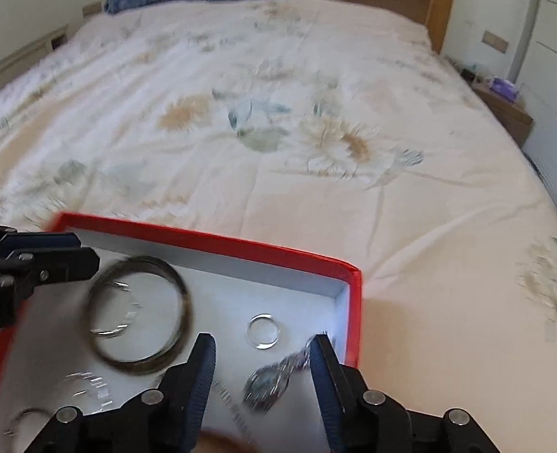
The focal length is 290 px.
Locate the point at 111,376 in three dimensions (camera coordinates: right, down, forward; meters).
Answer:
(-0.100, 0.087, 0.137)

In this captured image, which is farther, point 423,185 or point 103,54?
point 103,54

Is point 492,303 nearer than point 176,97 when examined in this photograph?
Yes

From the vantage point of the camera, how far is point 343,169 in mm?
267

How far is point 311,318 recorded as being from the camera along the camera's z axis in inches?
6.71

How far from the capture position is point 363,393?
7.5 cm

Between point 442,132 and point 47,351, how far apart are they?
1.639 ft

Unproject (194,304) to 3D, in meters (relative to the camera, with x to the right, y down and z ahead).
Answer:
(-0.052, 0.047, 0.170)

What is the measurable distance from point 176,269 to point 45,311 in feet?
0.358

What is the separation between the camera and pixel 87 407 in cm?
12.2

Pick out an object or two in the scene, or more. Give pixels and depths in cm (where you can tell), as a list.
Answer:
- red-rimmed jewelry box (354,304): 14.6 cm
- wristwatch (270,383): 14.5 cm
- small silver ring (263,331)

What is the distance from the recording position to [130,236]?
17.1 cm

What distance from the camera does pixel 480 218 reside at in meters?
0.235

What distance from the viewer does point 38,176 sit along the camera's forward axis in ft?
0.831

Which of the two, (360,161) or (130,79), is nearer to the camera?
(360,161)

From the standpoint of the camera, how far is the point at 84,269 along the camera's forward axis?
13.3cm

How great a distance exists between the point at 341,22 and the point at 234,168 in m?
0.938

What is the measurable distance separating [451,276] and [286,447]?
0.523ft
